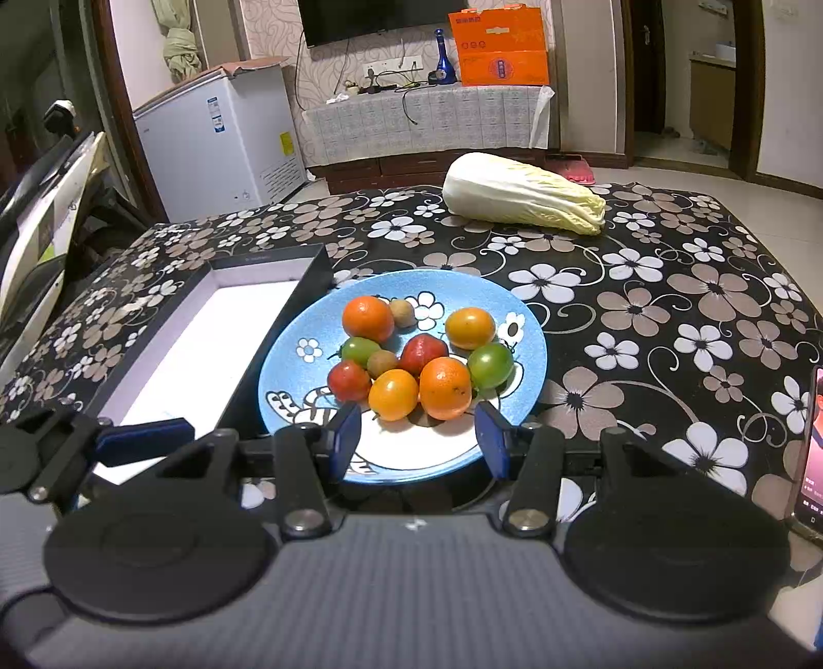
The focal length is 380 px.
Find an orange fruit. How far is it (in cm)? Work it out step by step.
Position in the image: (444, 386)
Opposite edges: (445, 356), (445, 420)
Apparent size = 420 - 356 = 64 px
Real size ≈ 4.1 cm
Distance = focal length * real size / apparent size = 380 * 4.1 / 64 = 24.3 cm
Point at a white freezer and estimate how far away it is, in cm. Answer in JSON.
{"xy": [221, 138], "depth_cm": 165.4}
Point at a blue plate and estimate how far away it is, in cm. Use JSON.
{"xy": [288, 360], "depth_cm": 29.3}
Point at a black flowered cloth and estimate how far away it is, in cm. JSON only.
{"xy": [668, 308], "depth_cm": 30.5}
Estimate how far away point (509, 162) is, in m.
0.438
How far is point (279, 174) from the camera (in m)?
2.024
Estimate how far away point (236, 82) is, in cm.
151.1
